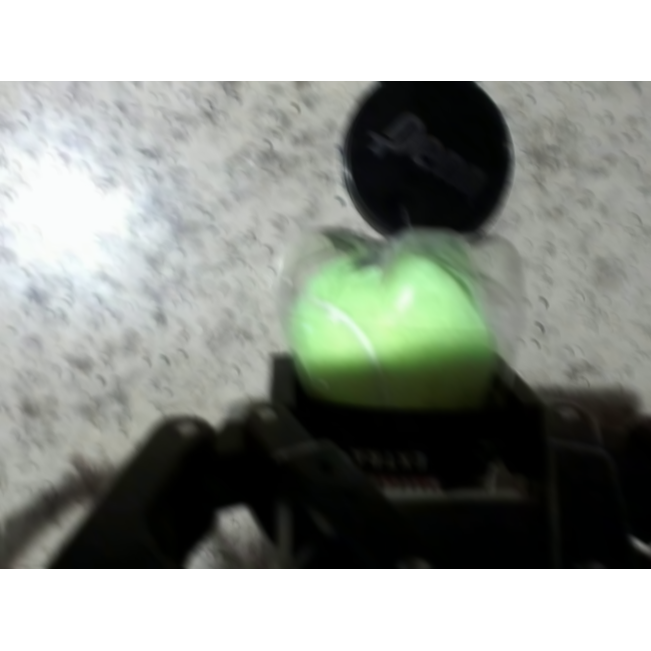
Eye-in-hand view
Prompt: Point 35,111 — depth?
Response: 19.6 centimeters

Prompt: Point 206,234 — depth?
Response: 21.1 centimeters

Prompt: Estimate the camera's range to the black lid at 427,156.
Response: 22.1 centimeters

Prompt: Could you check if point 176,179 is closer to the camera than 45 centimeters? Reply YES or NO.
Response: YES

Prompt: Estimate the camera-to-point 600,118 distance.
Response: 25.2 centimeters

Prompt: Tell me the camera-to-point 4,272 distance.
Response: 19.4 centimeters

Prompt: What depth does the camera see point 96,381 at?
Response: 20.2 centimeters

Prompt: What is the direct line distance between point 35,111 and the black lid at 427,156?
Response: 16.5 centimeters

